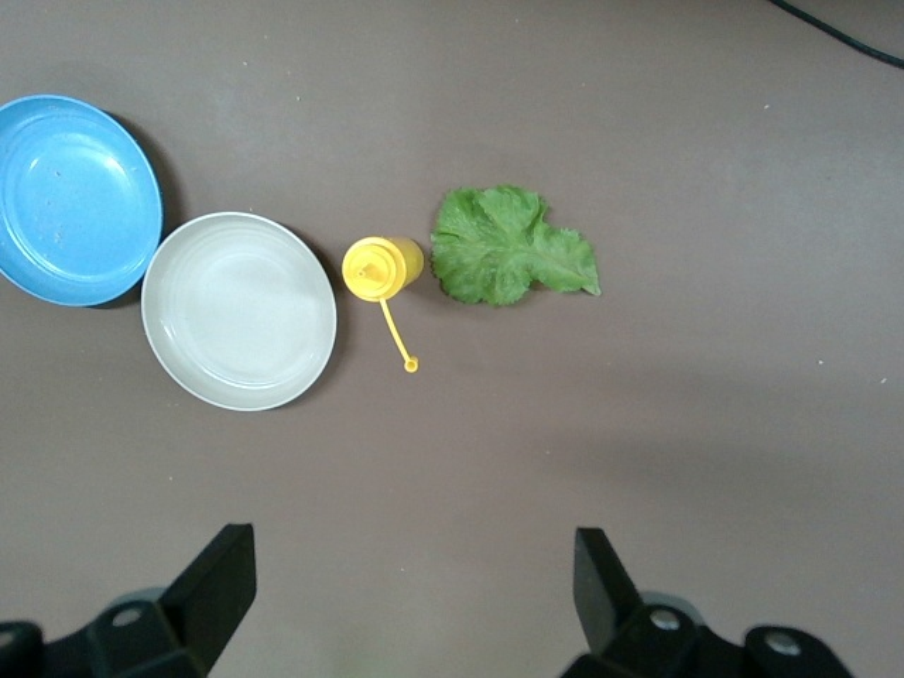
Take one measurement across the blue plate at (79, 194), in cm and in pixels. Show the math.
True span ≈ 19.6 cm
Opposite edges: (81, 102), (81, 305)
Span in pixels = 305 - 102 = 203 px
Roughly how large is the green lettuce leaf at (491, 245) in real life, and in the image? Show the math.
True span ≈ 14.3 cm
Opposite edges: (433, 250), (584, 239)
Span in pixels = sqrt((584 - 433)^2 + (250 - 239)^2) = 151 px
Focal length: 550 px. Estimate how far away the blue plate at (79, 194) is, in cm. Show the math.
Depth = focal length * true span / span in pixels = 550 * 19.6 / 203 = 53.1 cm
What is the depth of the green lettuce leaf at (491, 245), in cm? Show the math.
Depth = focal length * true span / span in pixels = 550 * 14.3 / 151 = 52.1 cm
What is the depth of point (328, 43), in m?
0.501
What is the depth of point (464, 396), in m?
0.561
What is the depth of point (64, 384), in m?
0.592
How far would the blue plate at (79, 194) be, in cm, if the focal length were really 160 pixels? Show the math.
Depth = focal length * true span / span in pixels = 160 * 19.6 / 203 = 15.4 cm
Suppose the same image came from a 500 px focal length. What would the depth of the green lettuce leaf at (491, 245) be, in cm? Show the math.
Depth = focal length * true span / span in pixels = 500 * 14.3 / 151 = 47.4 cm
